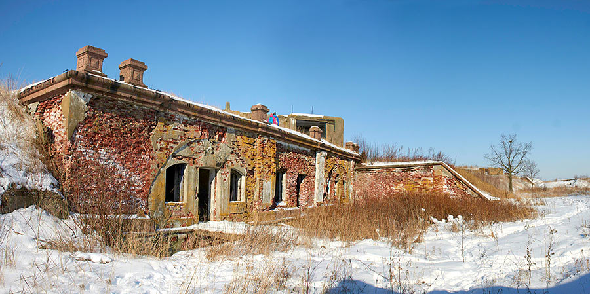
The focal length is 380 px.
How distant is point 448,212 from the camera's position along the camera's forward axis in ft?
45.7

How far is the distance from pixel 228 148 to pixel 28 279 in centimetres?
654

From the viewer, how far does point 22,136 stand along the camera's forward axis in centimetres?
779

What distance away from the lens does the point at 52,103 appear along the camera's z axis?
7.91m

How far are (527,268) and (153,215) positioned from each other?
750 centimetres

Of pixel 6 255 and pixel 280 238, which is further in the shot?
pixel 280 238

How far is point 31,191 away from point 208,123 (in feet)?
14.5

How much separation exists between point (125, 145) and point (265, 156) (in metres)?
4.86

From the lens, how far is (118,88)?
308 inches

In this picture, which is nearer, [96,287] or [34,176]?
[96,287]

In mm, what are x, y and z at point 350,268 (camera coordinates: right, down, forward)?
(985, 2168, 6746)

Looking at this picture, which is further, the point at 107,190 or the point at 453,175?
the point at 453,175

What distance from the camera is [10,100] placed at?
8750 mm

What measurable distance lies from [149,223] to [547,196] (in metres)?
26.0

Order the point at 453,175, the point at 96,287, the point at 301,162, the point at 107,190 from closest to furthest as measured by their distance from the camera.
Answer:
the point at 96,287
the point at 107,190
the point at 301,162
the point at 453,175

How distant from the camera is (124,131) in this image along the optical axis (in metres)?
8.18

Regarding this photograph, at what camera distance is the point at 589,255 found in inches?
250

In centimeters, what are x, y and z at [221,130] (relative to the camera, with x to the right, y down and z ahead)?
(-204, -46, 1059)

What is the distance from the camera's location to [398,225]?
11.1 metres

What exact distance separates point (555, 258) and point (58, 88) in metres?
9.85

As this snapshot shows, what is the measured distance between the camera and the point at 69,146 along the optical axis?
7.36m

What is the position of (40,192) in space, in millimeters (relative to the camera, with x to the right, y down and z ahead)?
(-4461, 794, 6664)

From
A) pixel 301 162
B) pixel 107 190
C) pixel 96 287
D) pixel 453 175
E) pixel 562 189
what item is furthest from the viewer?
pixel 562 189
